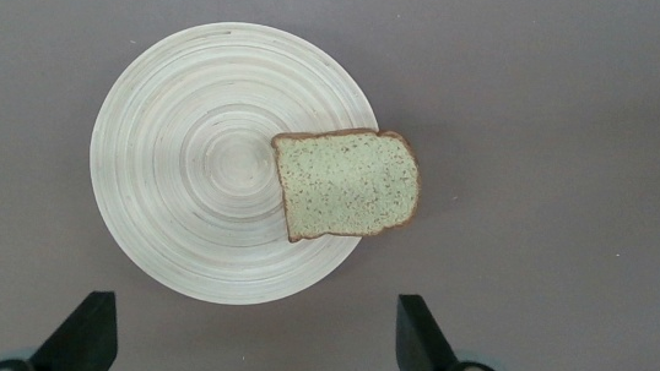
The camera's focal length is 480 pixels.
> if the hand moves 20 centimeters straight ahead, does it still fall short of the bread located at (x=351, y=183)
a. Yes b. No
a
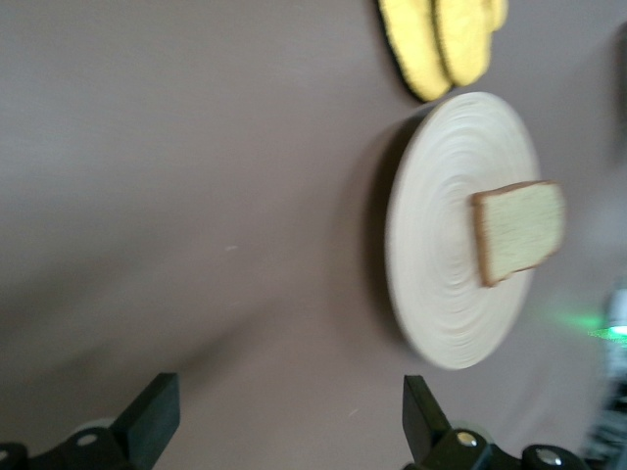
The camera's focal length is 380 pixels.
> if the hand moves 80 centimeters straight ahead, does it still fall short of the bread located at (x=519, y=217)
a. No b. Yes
a
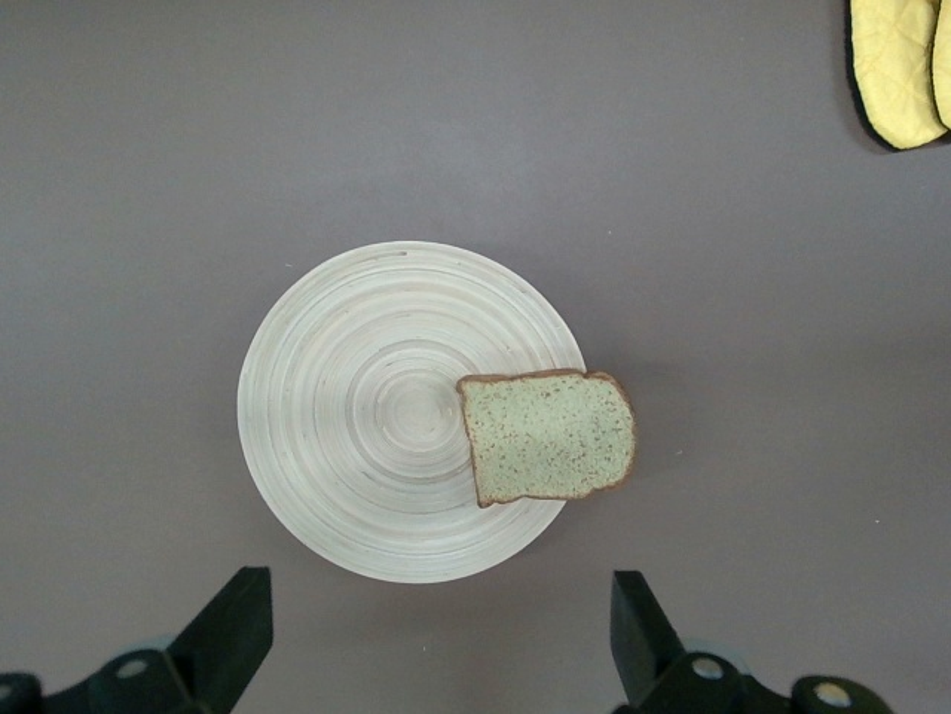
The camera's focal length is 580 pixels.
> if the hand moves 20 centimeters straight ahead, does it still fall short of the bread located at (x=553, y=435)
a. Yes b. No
a
